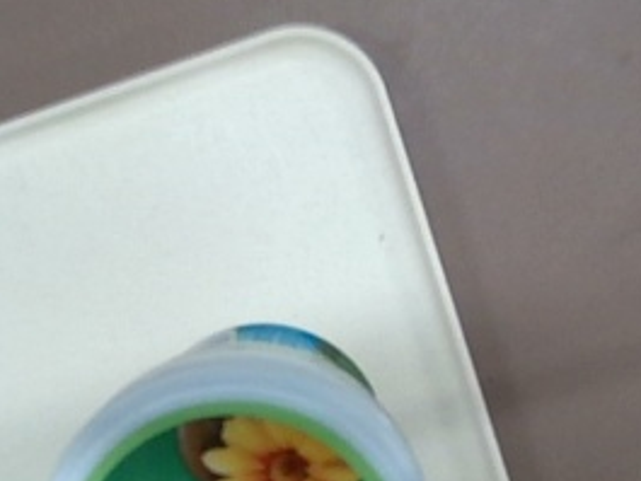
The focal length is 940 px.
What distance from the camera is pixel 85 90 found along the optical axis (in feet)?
1.222

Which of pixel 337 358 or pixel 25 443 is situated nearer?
pixel 337 358

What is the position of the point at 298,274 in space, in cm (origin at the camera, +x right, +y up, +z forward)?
(-0.9, -1.4, 36.8)

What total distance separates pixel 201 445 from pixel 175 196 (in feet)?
0.847

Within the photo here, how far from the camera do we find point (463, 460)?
36.5 cm

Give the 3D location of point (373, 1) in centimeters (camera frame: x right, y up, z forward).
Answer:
(2.0, 9.2, 36.4)

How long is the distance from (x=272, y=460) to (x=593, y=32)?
0.285m

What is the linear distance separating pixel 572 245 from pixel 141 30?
0.616 ft

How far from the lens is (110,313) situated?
1.225ft

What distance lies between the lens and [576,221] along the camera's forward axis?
14.26 inches

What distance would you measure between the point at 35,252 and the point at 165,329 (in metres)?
0.061

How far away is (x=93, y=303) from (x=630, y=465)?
8.80 inches

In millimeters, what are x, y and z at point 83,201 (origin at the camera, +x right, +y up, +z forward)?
(-94, 15, 372)

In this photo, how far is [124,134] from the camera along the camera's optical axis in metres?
0.370

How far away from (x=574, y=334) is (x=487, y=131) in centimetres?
8.6

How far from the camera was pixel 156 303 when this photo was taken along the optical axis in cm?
37.2

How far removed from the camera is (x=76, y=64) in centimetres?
37.2

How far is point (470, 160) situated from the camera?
36.4cm

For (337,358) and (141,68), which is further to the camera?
(141,68)

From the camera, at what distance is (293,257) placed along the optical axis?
368 millimetres
